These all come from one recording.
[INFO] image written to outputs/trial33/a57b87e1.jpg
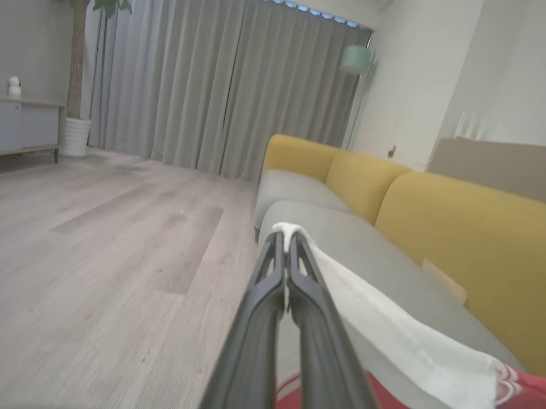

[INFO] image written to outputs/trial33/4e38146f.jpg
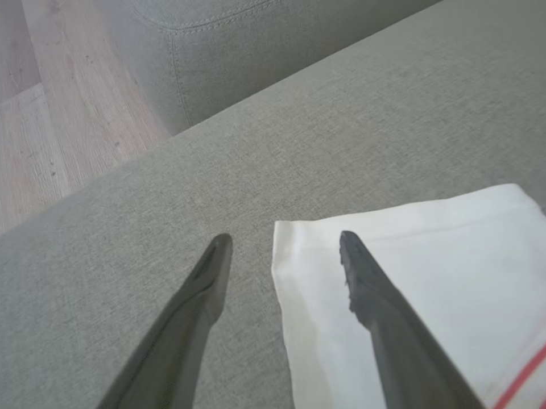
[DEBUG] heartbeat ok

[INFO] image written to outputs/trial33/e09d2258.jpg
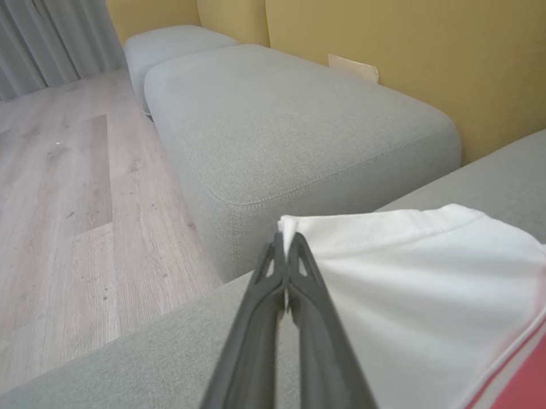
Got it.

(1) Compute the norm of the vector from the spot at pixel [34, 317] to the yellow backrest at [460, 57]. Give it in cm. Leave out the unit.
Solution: 120
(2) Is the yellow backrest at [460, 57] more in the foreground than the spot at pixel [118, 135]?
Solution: yes
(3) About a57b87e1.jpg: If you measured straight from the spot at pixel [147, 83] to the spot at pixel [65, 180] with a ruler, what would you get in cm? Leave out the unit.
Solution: 180
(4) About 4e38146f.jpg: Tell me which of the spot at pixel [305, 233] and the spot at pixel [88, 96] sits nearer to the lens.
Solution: spot at pixel [305, 233]
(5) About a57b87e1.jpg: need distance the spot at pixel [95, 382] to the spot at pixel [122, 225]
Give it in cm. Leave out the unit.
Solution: 103
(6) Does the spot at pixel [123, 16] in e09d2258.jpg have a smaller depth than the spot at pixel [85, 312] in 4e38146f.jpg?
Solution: no
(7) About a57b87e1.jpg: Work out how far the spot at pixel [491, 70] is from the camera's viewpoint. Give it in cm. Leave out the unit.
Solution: 156
